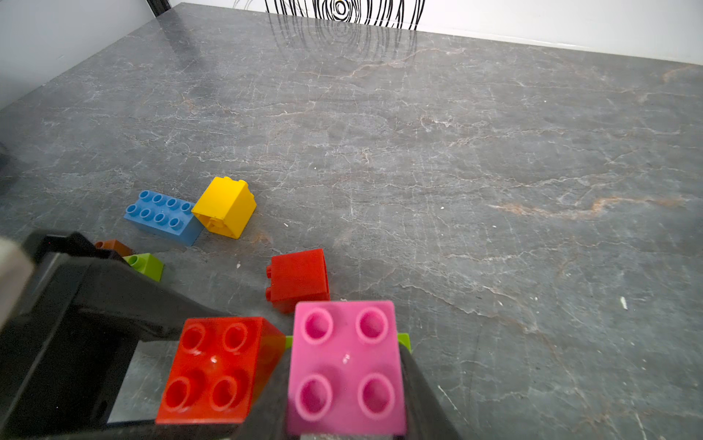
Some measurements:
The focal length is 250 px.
How far is the pink brick at column 343, row 362 from the end of the gripper fingers?
Answer:
About 2.9 centimeters
remaining gripper advance to the yellow brick at column 224, row 207?
Answer:
About 12.7 centimeters
What's the planar correction from the current tool axis to the yellow brick at column 224, row 207?
Answer:
Left 10.3 centimeters; up 0.3 centimeters
Approach-axis distance from fingertips to the long blue brick at column 161, row 214, please.
Answer:
About 13.4 centimeters
How far left/right must the TCP travel to sit in line with the long blue brick at column 161, row 214?
Answer:
Left 16.5 centimeters
